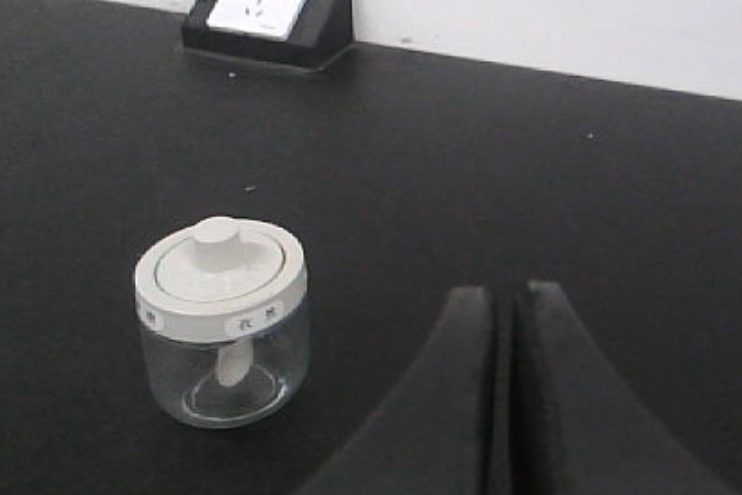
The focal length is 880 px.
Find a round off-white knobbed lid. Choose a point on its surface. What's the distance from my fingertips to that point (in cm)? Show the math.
Where the fingertips would meet: at (498, 345), depth ≈ 12.0 cm
Round off-white knobbed lid: at (224, 279), depth ≈ 42.1 cm
Forward = object depth − fingertip depth = 42.1 − 12.0 = 30.1 cm
Right of the fingertips ≈ -13.0 cm
Down from the fingertips ≈ 4.3 cm
Total distance = √(forward² + right² + down²) = √(30.1² + (-13.0)² + 4.3²) = 33.1 cm
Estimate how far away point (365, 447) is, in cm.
7.7
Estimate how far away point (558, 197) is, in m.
0.67
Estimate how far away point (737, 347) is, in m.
0.52
